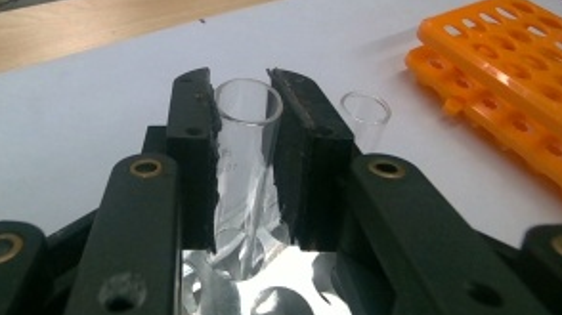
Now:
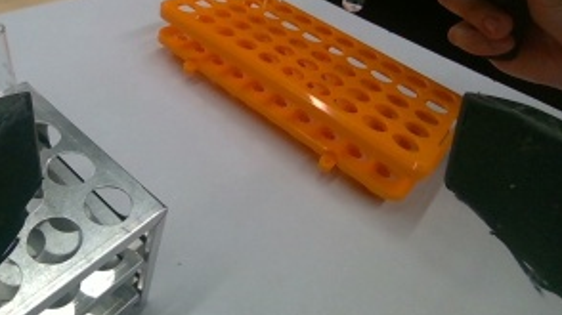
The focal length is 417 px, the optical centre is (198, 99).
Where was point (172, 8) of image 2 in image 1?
[437, 30]
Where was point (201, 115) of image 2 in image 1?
[469, 173]
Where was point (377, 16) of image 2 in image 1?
out of view
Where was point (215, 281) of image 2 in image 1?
out of view
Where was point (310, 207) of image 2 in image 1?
out of view
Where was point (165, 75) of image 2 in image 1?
[414, 110]
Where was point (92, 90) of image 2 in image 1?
hidden
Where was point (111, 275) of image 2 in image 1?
out of view
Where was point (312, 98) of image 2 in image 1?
out of view
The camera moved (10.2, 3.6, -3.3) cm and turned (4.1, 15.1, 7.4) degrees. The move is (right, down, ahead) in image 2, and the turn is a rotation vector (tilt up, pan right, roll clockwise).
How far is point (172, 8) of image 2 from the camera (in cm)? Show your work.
In image 1: (437, 30)
Lens distortion: small
Corrected for the turn = (437, 30) rotated by (-4.1, -15.1, -7.4) degrees = (299, 46)
Shift in x = 299 - 172 = 127 px
Pixels from centre = 299 - 198 = 101 px
Depth = (focal length * move right - pixels from centre * move ahead) / shift = (417 * 10.2 - 101 * (-3.3)) / 127 = (4253.4 - (-333.3)) / 127 = 4586.7 / 127 = 36.1 cm
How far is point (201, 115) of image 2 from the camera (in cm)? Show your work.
In image 1: (469, 173)
Lens distortion: small
Corrected for the turn = (469, 173) rotated by (-4.1, -15.1, -7.4) degrees = (343, 168)
Shift in x = 343 - 201 = 142 px
Pixels from centre = 343 - 198 = 145 px
Depth = (focal length * move right - pixels from centre * move ahead) / shift = (417 * 10.2 - 145 * (-3.3)) / 142 = (4253.4 - (-478.5)) / 142 = 4731.9 / 142 = 33.3 cm
